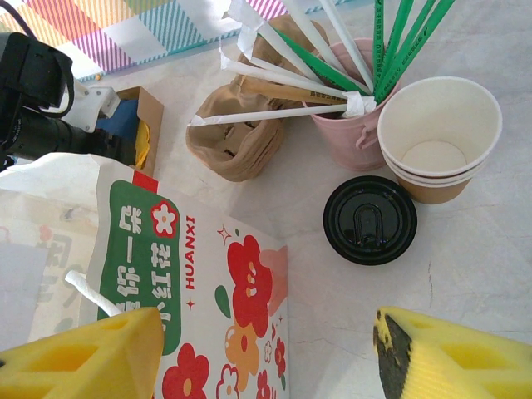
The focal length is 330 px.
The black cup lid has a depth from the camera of 34.2 centimeters.
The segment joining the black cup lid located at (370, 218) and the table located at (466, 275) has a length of 10.5 centimeters.
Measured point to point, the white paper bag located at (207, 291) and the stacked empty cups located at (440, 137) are 27.3 centimeters apart.
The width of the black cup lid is 9.1 centimeters.
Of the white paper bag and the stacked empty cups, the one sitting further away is the stacked empty cups.
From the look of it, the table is 31.5 centimeters from the camera.
